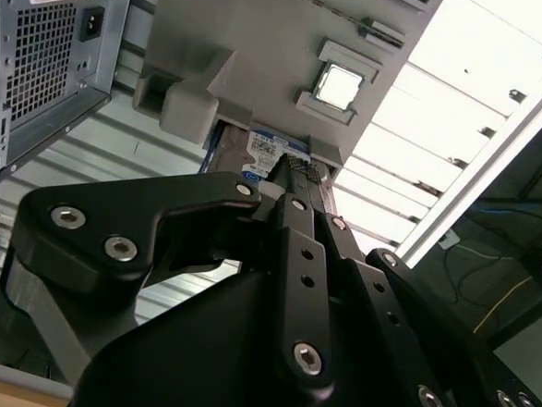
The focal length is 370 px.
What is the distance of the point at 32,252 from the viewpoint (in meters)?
0.068

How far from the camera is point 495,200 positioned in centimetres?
127.9

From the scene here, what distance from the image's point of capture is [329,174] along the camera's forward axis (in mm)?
340

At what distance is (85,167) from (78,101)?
4.52 inches

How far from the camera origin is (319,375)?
0.062 metres

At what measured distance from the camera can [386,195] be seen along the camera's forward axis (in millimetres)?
409

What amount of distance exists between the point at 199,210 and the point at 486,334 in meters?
2.070

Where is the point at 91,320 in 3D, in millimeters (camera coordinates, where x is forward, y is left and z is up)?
(68, 33, -22)

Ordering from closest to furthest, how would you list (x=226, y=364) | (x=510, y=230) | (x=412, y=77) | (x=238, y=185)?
(x=226, y=364) < (x=238, y=185) < (x=412, y=77) < (x=510, y=230)

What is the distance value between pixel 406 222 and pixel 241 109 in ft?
0.757

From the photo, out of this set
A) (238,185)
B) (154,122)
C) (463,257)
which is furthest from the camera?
(463,257)

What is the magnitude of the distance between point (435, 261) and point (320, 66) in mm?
1388

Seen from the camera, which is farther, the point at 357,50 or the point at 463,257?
the point at 463,257

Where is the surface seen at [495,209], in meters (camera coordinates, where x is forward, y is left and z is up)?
(1.285, -0.793, -0.021)

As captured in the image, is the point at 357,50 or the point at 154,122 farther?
the point at 154,122

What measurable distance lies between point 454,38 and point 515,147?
13.5cm

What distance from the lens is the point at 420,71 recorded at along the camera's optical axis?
335 mm

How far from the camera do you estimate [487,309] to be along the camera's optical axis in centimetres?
165.5

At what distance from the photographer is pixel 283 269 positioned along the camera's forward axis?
84 mm

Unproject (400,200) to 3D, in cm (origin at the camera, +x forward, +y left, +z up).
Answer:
(41.2, -14.5, 0.4)

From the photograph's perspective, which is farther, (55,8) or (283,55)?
(283,55)

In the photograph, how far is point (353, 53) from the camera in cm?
31.2

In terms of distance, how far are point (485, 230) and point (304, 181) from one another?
149.9 centimetres
